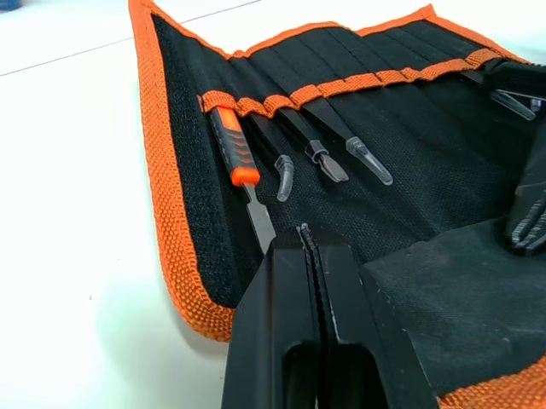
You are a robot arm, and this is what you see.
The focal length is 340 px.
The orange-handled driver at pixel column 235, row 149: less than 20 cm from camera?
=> yes
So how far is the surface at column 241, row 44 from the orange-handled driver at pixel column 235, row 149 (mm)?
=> approx 125 mm
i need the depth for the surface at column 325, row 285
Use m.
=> 0.067 m, roughly.
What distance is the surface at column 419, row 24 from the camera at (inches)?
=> Roughly 8.6 in from the viewpoint.
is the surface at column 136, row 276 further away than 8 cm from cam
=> yes
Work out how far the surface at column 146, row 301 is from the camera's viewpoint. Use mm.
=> Close to 101 mm.
